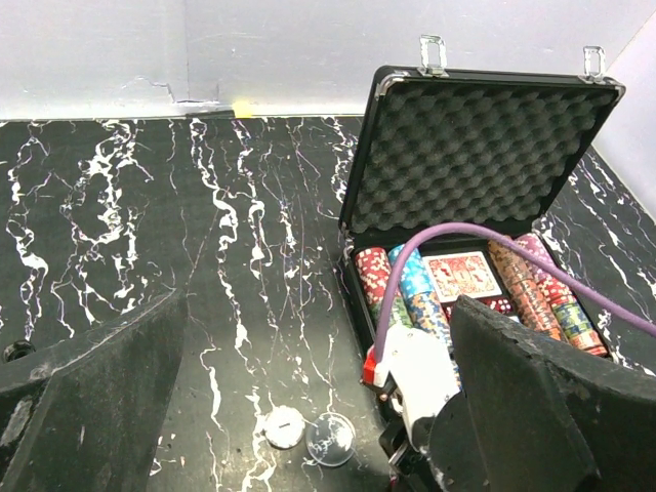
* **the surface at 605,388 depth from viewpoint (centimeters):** 7.2
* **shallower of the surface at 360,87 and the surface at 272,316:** surface at 272,316
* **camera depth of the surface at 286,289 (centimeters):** 52.5
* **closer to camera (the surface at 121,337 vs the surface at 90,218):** surface at 121,337
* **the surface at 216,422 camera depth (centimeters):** 42.3
